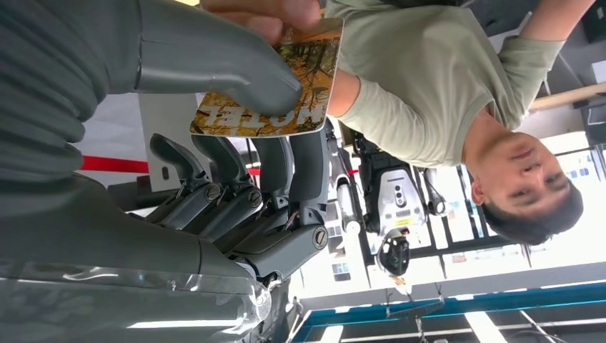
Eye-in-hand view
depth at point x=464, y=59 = 60 centimetres
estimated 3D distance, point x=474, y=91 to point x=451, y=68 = 6 centimetres
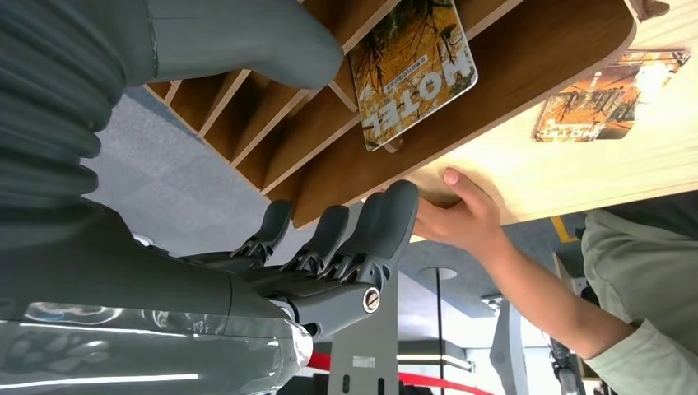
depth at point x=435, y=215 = 42 centimetres
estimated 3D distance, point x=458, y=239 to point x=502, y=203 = 9 centimetres
